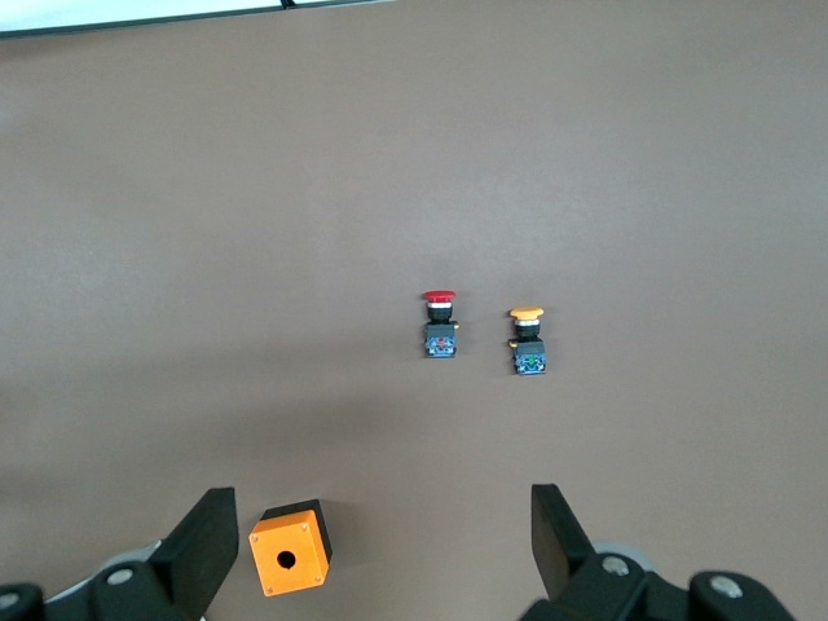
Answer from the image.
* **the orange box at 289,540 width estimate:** 89 mm.
